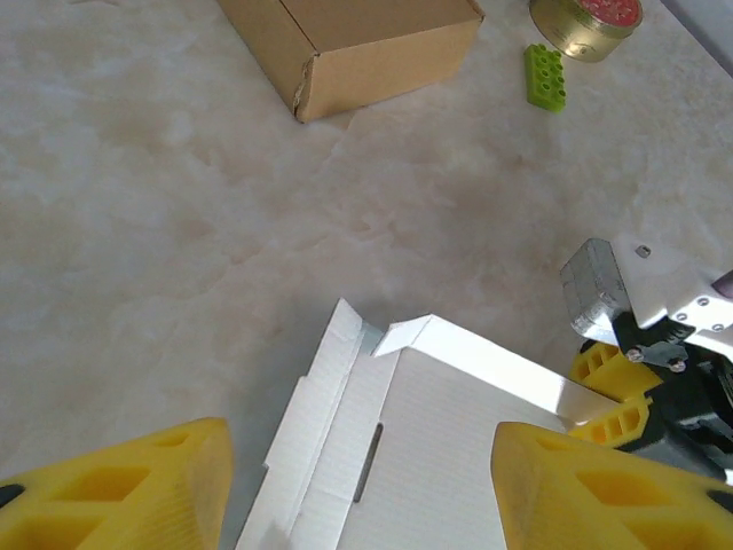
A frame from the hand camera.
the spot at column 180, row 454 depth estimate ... 7.4cm.
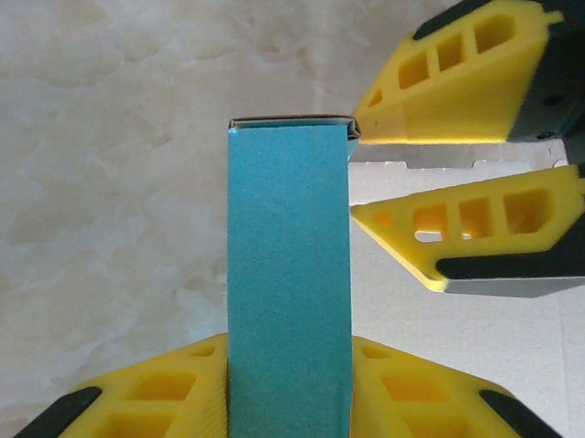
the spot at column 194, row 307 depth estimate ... 18.5cm.
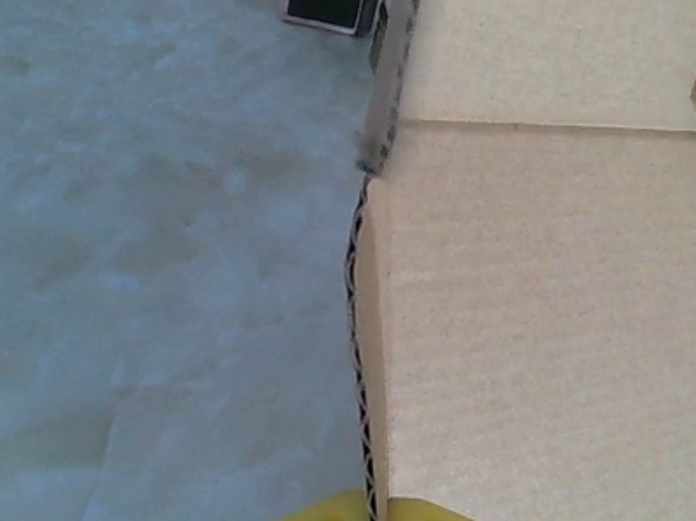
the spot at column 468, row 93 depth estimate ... 11.3cm.
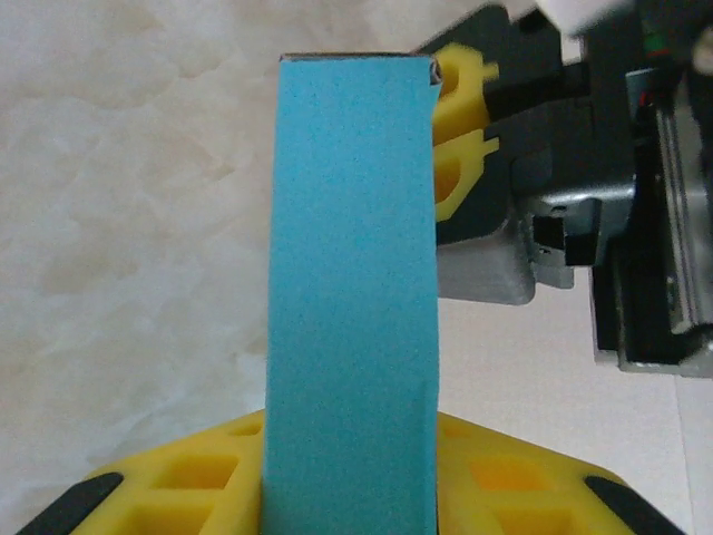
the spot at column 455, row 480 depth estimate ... 6.3cm.
